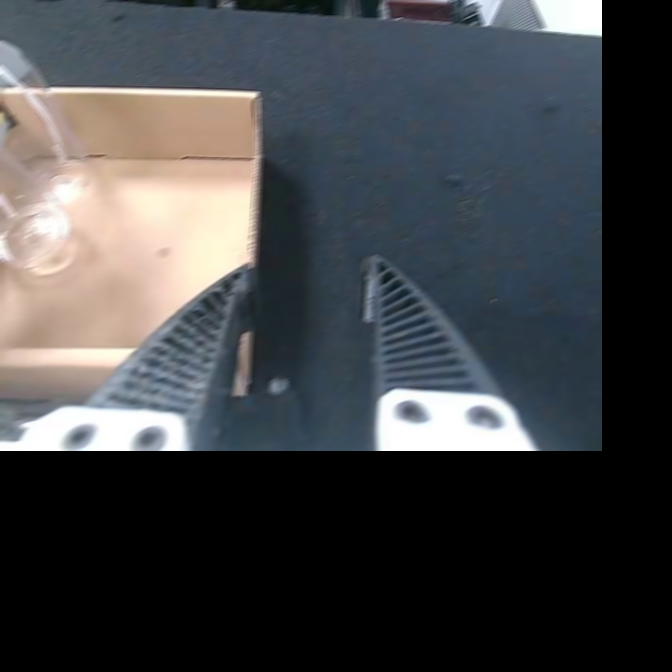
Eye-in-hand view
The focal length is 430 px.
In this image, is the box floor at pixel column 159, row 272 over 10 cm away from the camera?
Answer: Yes
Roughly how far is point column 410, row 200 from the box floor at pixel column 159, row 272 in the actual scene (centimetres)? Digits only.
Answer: 14.4
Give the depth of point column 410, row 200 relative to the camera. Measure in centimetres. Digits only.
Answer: 24.5
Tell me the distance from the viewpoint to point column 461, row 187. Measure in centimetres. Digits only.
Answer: 25.1
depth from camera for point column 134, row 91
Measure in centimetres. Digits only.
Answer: 21.7
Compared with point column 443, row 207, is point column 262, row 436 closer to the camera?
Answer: Yes
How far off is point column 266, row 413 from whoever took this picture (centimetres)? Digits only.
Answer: 18.1
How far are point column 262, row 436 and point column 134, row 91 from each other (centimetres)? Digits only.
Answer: 17.4
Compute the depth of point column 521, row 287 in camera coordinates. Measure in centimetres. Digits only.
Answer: 21.4
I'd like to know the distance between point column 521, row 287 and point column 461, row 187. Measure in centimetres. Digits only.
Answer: 6.7
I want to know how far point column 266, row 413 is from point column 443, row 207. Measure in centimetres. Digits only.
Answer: 14.5
